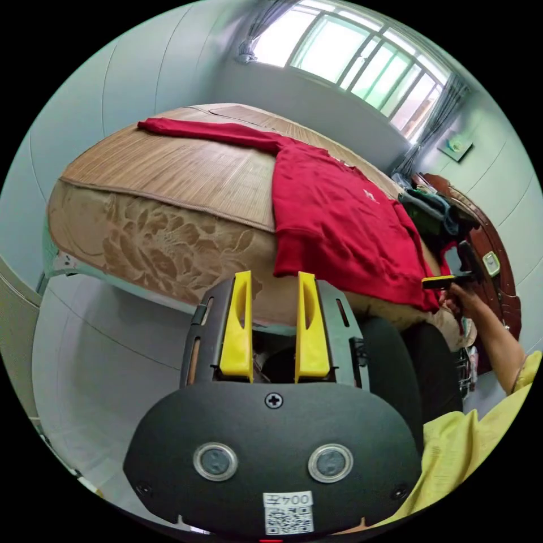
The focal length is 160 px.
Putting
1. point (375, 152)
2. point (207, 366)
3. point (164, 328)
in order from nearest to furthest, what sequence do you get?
point (207, 366) < point (164, 328) < point (375, 152)

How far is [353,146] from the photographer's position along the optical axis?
4.671 feet

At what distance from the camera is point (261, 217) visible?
235mm

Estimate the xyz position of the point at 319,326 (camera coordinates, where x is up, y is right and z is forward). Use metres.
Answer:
(-0.026, 0.024, 0.079)

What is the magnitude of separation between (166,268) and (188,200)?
10.9 centimetres

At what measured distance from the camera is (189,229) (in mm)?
201

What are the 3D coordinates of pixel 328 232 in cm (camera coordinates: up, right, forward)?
(6.8, 8.6, 23.7)

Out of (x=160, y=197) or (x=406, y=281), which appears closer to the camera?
(x=160, y=197)

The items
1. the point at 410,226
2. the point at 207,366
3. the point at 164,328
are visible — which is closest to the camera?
the point at 207,366

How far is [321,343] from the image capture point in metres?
0.07

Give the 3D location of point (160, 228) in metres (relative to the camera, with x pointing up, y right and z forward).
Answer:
(0.068, -0.163, 0.191)

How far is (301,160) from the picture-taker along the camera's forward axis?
0.41m

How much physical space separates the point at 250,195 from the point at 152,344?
2.080 feet

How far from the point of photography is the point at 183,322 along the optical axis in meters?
0.57

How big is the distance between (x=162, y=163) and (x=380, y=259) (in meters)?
0.47

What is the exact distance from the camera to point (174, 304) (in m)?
0.28

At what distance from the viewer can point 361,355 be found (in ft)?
0.21

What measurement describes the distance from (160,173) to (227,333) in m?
0.31

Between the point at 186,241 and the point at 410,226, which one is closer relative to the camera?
the point at 186,241

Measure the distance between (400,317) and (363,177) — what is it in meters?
0.67

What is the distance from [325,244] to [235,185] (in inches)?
7.45

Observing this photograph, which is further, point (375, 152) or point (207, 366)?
point (375, 152)

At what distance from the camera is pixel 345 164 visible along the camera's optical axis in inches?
25.91
